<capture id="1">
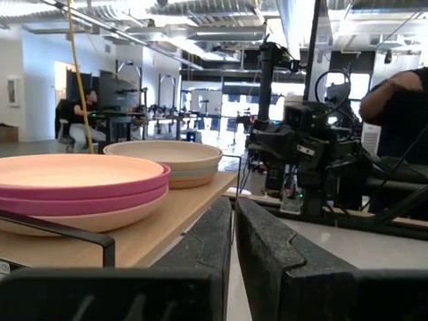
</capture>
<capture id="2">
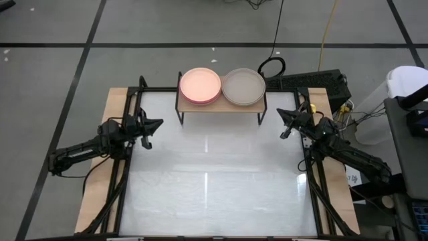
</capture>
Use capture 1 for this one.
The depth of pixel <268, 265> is 0.2 ft.
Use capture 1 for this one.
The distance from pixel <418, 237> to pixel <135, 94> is 13.7 ft.
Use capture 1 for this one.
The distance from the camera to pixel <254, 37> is 15.2 ft.
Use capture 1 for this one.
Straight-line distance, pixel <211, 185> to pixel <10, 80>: 18.9 ft.
